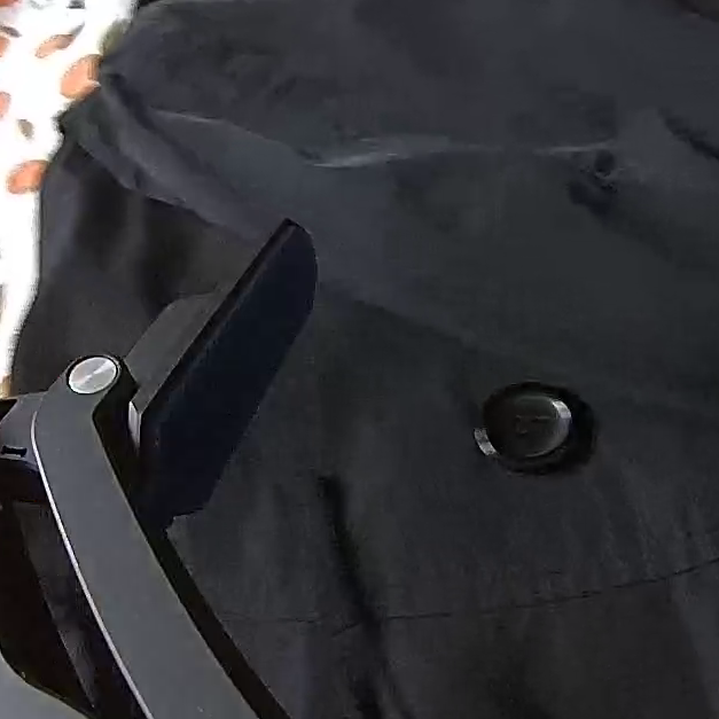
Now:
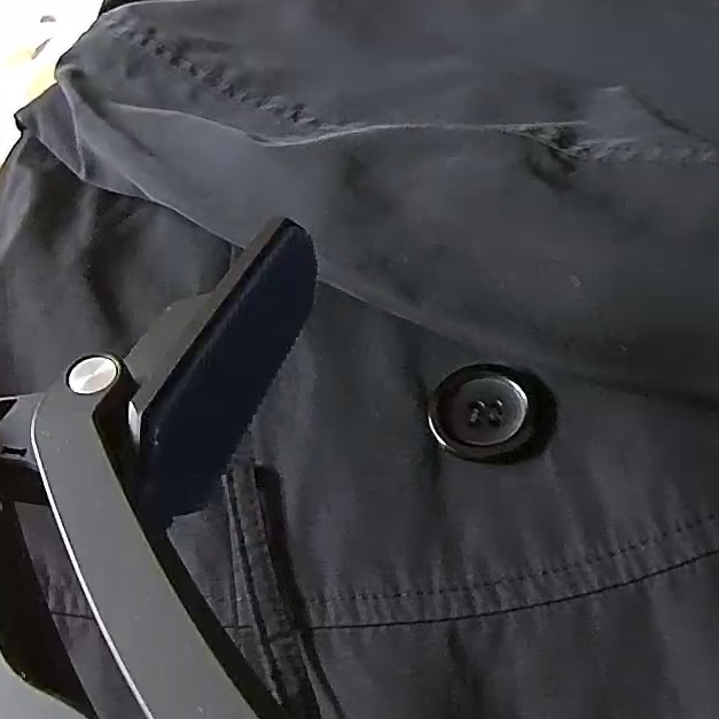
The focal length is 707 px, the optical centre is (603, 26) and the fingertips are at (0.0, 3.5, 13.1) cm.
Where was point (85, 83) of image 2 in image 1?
[126, 87]
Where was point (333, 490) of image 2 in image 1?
[393, 497]
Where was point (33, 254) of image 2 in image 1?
[86, 266]
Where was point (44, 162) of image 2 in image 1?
[87, 168]
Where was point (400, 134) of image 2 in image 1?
[447, 156]
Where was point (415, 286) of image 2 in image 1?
[461, 306]
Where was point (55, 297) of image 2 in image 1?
[110, 311]
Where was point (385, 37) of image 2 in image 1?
[424, 46]
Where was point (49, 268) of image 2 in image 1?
[102, 281]
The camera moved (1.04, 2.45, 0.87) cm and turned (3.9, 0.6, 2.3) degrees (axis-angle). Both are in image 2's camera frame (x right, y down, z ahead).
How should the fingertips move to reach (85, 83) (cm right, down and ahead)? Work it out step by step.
Same point in image 1: (126, 87)
Lens distortion: large, but it has little effect on this depth
Without the rotation = (126, 87) rotated by (-3.9, -0.6, -2.3) degrees = (115, 156)
Parallax in y = 156 - 83 = 73 px
Pixels from centre = 156 - 26 = 130 px
Depth = (focal length * move down - pixels from centre * move ahead) / parallax = (707 * 2.45 - 130 * 0.87) / 73 = (1732.15 - 113.1) / 73 = 1619.05 / 73 = 22.2 cm
Right of the camera: about -20.3 cm
Down from the camera: about 2.2 cm
Offset = (right, down, depth) - fingertips = (-20.3, 2.2, 22.2) - (0.0, 3.5, 13.1) = (-20.3, -1.3, 9.1) cm
Between the fingers? no
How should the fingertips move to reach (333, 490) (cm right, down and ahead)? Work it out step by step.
Same point in image 1: (393, 497)
Lens distortion: too large to triangulate
Depth: about 12.0 cm
Right of the camera: about -5.8 cm
Down from the camera: about 10.0 cm
Offset = (right, down, depth) - fingertips = (-5.8, 10.0, 12.0) - (0.0, 3.5, 13.1) = (-5.8, 6.5, -1.1) cm
Between the fingers? no
